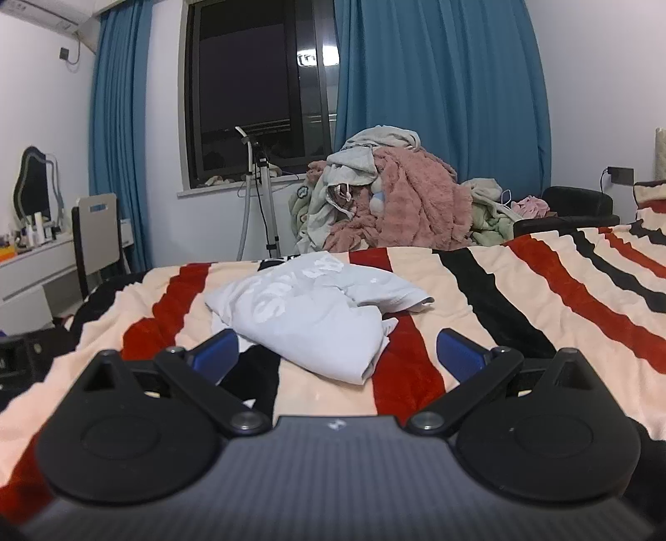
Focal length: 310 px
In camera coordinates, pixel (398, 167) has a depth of 4.0 ft.
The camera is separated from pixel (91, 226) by 3.7 ft.
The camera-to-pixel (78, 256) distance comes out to 3.5 ft.
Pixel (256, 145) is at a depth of 4.9 ft.
